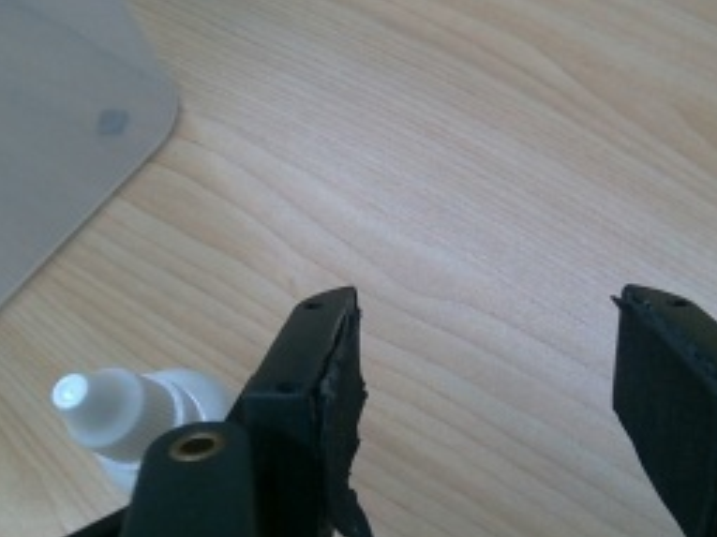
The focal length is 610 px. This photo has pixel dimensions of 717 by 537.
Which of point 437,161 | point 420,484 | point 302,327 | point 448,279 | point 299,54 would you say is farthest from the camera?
point 299,54

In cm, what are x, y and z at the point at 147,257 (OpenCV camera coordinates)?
(-7.2, -0.4, 22.5)

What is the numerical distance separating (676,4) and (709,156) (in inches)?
2.96

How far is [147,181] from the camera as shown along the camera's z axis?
24.0cm

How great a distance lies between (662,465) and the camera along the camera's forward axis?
0.259 ft

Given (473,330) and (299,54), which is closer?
(473,330)

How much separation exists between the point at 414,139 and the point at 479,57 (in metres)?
0.046

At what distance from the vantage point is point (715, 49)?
222mm

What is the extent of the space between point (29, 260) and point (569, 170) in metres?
0.190

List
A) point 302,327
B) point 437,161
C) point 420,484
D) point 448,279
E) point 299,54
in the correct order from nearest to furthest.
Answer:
point 302,327 → point 420,484 → point 448,279 → point 437,161 → point 299,54

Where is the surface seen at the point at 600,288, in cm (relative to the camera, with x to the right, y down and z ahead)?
(7.8, 0.6, 18.9)

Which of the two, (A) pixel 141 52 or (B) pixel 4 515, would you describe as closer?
(B) pixel 4 515

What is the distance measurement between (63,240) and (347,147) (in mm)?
106

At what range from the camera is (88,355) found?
0.211 metres

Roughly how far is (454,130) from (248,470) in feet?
0.604

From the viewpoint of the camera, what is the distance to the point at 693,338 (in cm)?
7.6

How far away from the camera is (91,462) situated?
7.65 inches

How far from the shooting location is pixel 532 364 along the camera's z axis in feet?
0.598

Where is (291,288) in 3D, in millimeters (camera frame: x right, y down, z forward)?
(-22, 7, 209)

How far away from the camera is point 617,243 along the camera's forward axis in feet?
0.638

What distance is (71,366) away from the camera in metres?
0.210

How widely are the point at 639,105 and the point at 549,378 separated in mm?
111

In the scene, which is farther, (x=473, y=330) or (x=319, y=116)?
(x=319, y=116)
